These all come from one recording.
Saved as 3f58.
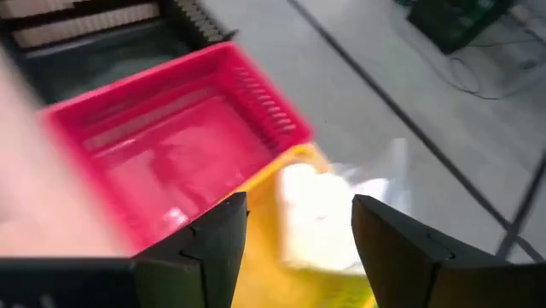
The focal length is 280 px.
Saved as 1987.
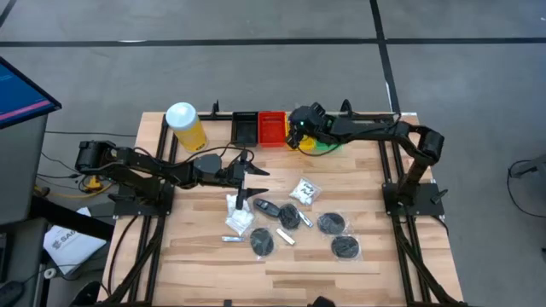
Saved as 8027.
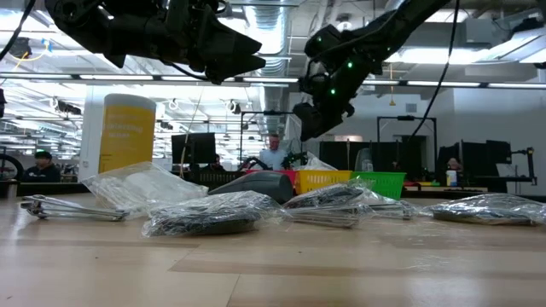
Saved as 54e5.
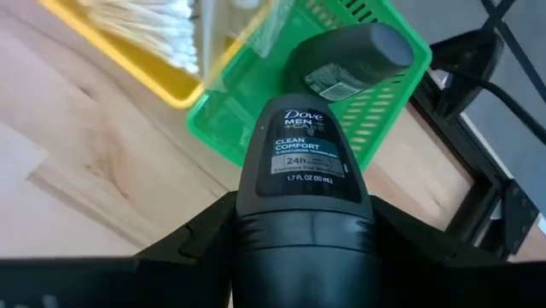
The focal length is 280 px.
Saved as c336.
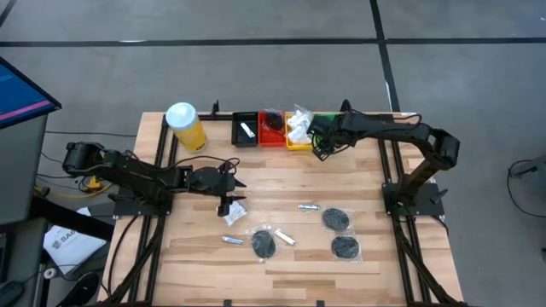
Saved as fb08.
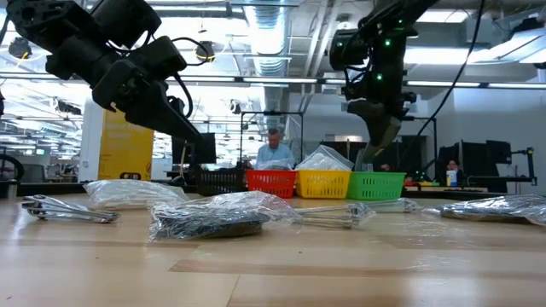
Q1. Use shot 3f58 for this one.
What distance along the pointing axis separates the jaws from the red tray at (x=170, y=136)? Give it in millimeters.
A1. 139 millimeters

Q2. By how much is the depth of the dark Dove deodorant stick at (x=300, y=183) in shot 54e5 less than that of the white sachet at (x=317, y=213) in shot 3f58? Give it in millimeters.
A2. 101 millimeters

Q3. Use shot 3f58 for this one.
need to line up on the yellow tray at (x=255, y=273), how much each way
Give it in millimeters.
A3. 24 millimeters left and 106 millimeters down

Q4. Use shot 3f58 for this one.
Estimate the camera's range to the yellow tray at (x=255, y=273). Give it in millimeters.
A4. 216 millimeters

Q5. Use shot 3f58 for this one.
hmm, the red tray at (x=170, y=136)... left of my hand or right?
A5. left

